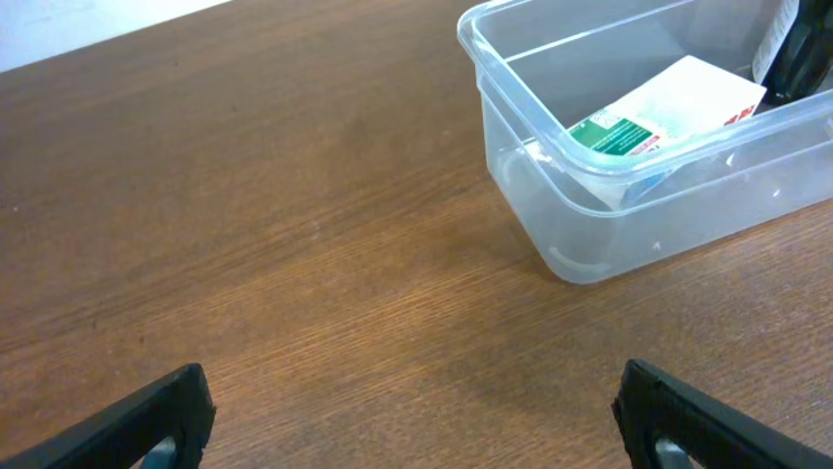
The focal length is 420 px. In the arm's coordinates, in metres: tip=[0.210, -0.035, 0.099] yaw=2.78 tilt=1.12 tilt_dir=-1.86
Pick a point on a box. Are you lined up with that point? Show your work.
Box: pixel (565, 52)
Going straight down, the gripper lands at: (451, 467)
Offset right in the image: about 0.081 m
Offset up in the image: about 0.203 m
Image right, in the arm's axes = (cos(yaw), sin(yaw)) = (cos(2.78), sin(2.78)) = (-0.935, 0.354)
Image up, in the arm's axes = (-sin(yaw), cos(yaw)) = (-0.354, -0.935)
Move = offset right * image right + offset up * image up = 0.081 * (-0.935, 0.354) + 0.203 * (-0.354, -0.935) = (-0.148, -0.161) m
New position = tip + move = (0.210, -0.035) + (-0.148, -0.161) = (0.062, -0.196) m
Length of the move = sqrt((-0.148)^2 + (-0.161)^2) = 0.219 m
Lined up (within 0.02 m)? 0.219 >= 0.02, so no
